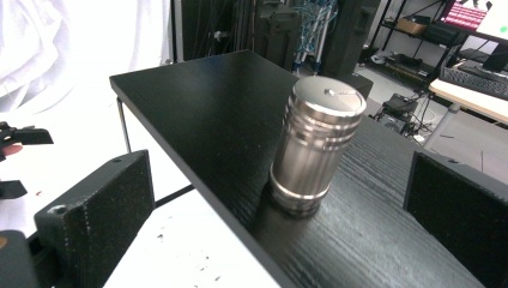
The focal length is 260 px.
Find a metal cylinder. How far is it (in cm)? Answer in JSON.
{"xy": [314, 147], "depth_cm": 13.9}
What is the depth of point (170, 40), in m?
1.880
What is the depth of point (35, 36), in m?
1.318
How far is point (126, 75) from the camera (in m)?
0.286
